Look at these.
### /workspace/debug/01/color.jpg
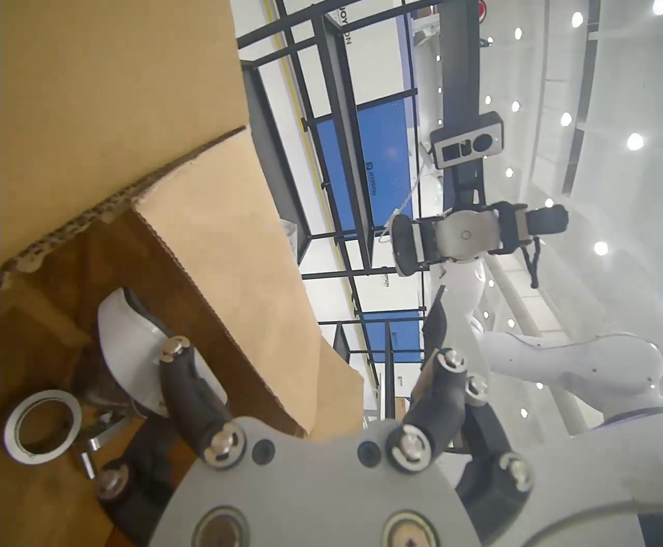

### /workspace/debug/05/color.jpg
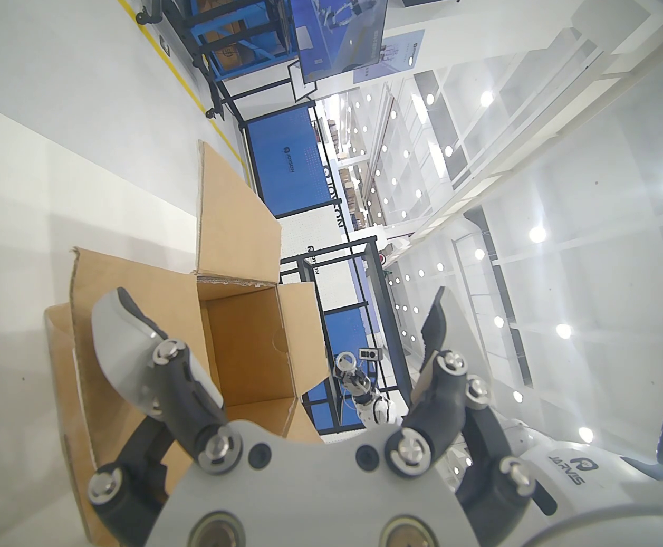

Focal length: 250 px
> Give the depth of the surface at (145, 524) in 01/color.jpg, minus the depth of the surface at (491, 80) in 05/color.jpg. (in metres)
-3.83 metres
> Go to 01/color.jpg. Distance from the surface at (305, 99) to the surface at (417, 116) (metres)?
1.09 metres
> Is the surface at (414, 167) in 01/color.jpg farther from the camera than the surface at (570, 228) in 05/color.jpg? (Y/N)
N
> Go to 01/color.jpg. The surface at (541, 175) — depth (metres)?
4.01 metres
